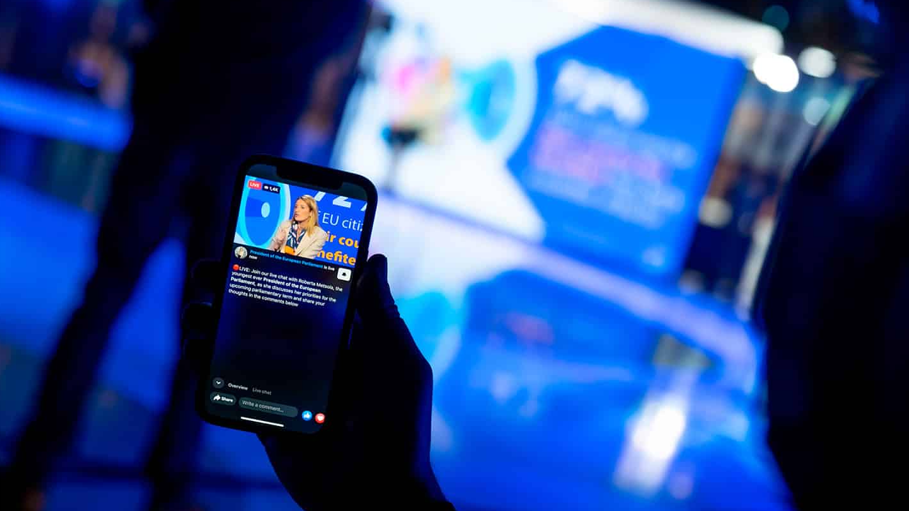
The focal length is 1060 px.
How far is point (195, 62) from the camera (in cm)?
66.5
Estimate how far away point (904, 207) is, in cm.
52.2
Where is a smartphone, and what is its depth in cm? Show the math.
Location: (285, 296)
Edge pixels: (258, 430), (312, 165)
Apparent span = √((312 - 258)² + (430 - 165)²) = 270 px
Real span ≈ 14.2 cm
Depth = focal length × real span / apparent span = 1060 × 14.2 / 270 = 55.7 cm
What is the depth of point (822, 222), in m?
0.552
